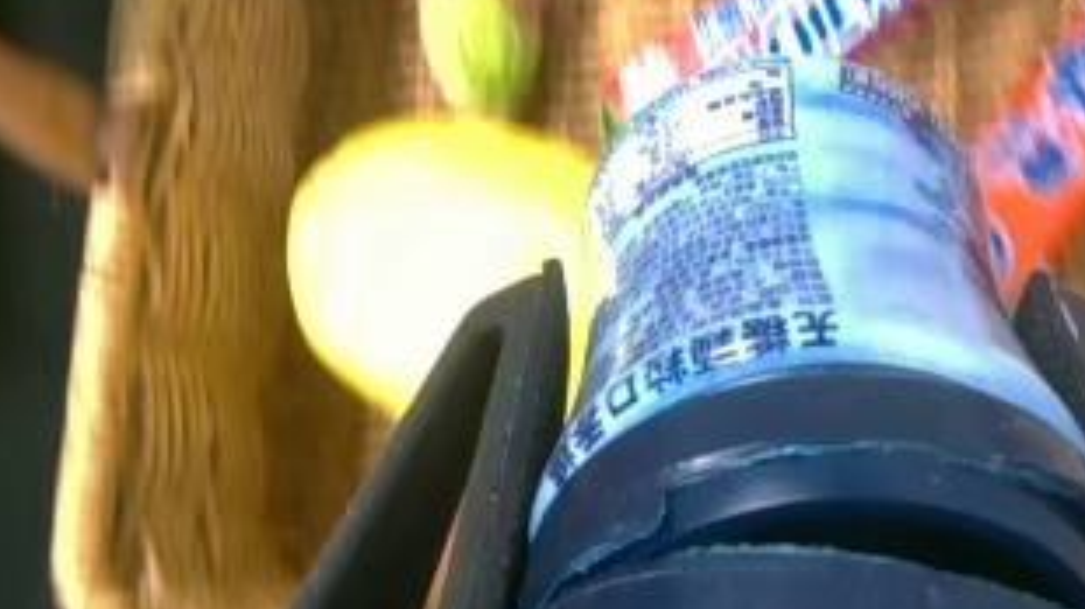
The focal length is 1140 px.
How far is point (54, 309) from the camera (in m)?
0.27
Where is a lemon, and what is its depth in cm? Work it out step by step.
Location: (442, 201)
Edges: (302, 320), (573, 146)
Size in pixels = √((573 - 302)² + (320 - 146)²) = 322 px
Actual size ≈ 6.0 cm
Depth = focal length × actual size / size in pixels = 1140 × 6.0 / 322 = 21.2 cm
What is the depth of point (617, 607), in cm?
6.9
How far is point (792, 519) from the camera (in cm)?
7.4
